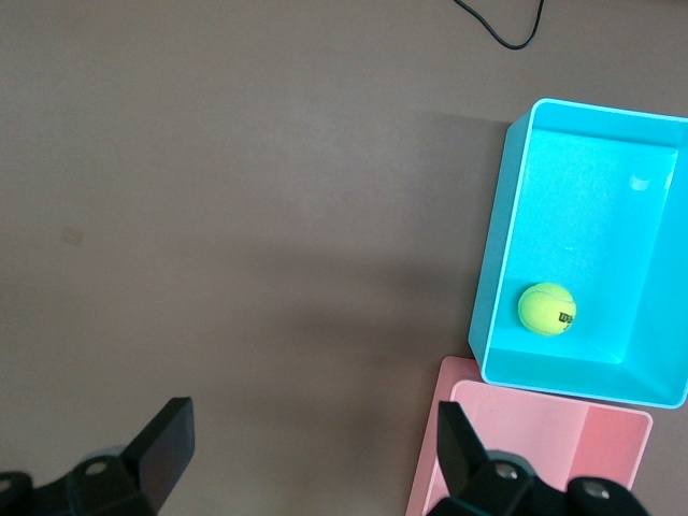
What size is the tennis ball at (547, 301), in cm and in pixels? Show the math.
True span ~ 6.6 cm
Edge pixels: (547, 283), (547, 335)
Span in the image = 335 - 283 = 52 px
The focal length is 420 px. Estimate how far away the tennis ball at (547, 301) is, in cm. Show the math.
Distance from the camera = focal length * true span / span in the image = 420 * 6.6 / 52 = 53.3 cm
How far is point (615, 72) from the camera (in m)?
0.518
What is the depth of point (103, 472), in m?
0.104
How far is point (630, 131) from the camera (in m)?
0.488
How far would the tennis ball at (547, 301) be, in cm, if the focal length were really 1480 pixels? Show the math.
Distance from the camera = focal length * true span / span in the image = 1480 * 6.6 / 52 = 187.8 cm
